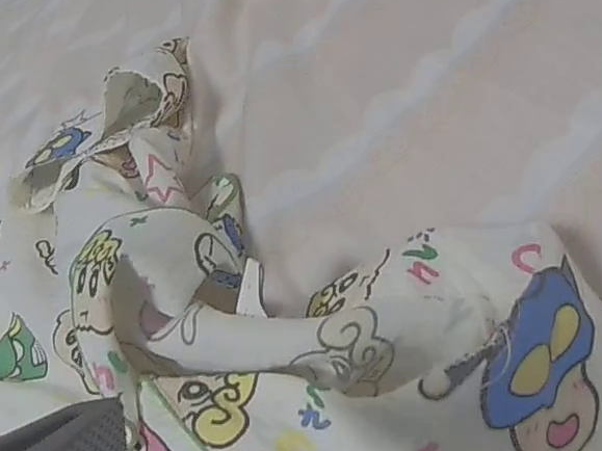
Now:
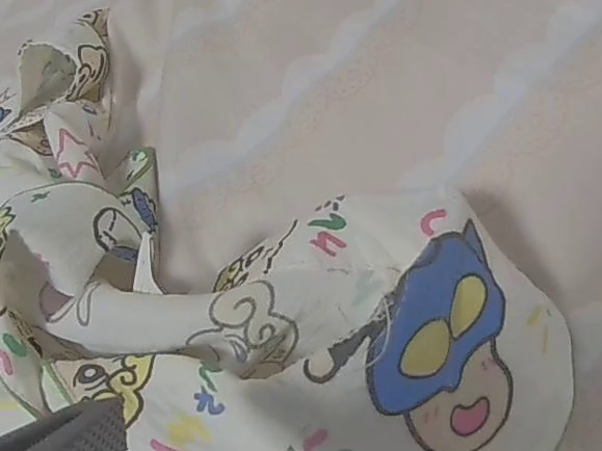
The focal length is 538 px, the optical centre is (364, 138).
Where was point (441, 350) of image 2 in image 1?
[542, 372]
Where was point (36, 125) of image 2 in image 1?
[121, 148]
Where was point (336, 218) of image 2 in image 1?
[428, 249]
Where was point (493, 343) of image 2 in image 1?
[583, 366]
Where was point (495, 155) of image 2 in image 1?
[572, 192]
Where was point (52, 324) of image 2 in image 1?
[153, 343]
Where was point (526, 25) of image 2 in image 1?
[599, 69]
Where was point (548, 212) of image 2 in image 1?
out of view
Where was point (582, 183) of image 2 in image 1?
out of view
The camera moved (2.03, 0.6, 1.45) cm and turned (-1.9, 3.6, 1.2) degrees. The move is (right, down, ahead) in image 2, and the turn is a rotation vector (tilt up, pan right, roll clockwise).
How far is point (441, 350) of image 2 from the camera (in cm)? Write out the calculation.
Match in image 1: (542, 372)
Lens distortion: too large to triangulate
Estimated depth ~ 11.5 cm
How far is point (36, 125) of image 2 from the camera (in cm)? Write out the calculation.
Match in image 1: (121, 148)
Lens distortion: too large to triangulate
Estimated depth ~ 25.1 cm
